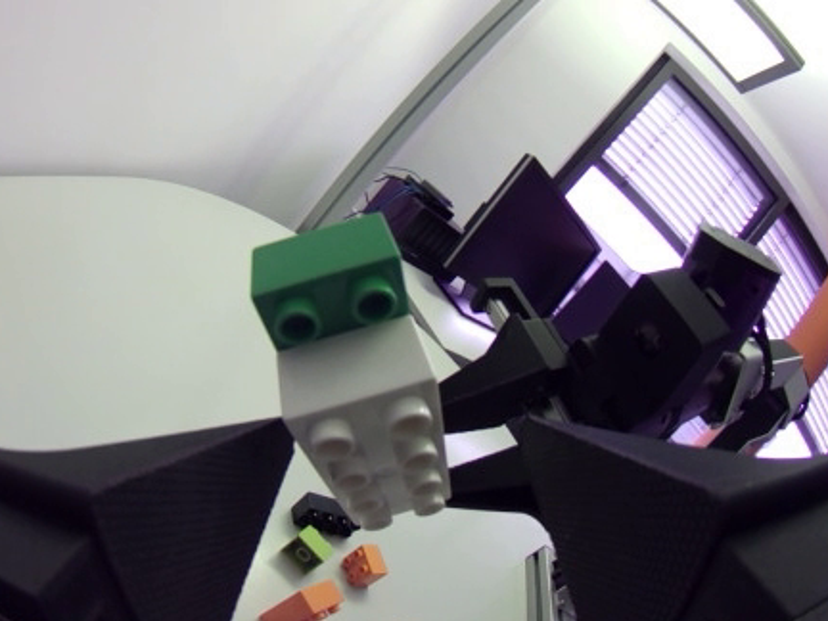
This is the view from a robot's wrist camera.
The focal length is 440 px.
[request] Counting pixel rows from the top of the image, which of the green brick seen at (328,290) or the orange brick seen at (311,604) has the lower row index?
[reply] The green brick
[request] A laser rangefinder at the camera fires one pulse that strikes both the green brick seen at (328,290) and the orange brick seen at (311,604). Does the reflection off the green brick seen at (328,290) come back later?
[reply] No
